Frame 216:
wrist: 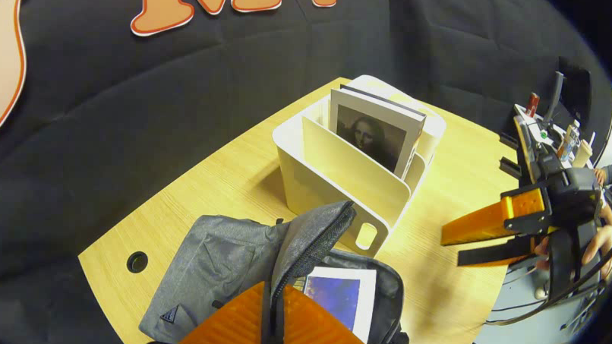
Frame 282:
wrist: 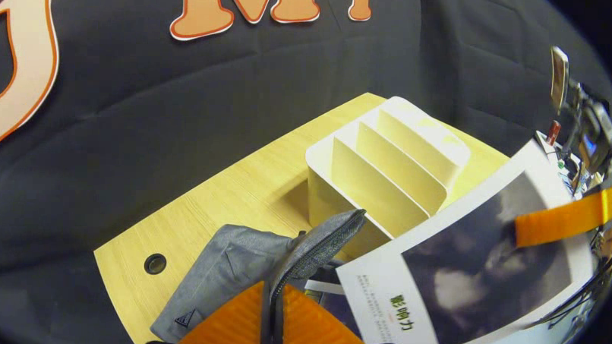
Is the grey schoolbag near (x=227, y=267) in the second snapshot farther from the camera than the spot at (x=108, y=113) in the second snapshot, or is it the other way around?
grey schoolbag near (x=227, y=267) in the second snapshot
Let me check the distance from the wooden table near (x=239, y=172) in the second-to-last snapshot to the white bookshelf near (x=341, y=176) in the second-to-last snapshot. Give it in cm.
26.0
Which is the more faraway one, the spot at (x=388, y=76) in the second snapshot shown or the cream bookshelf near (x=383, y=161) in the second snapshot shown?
spot at (x=388, y=76) in the second snapshot shown
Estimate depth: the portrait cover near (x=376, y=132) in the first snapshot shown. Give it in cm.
39.9
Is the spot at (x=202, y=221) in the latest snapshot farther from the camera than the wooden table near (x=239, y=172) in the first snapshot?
nope
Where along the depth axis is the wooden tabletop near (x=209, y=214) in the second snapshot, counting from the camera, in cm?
52.1
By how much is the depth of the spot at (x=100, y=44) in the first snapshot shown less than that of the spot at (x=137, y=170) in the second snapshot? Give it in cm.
18.4
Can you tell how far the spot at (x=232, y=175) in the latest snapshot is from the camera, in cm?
61.6
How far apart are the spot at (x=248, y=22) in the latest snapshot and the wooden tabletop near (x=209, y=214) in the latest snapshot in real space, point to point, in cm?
48.4
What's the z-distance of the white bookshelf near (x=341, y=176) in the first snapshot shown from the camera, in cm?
47.1
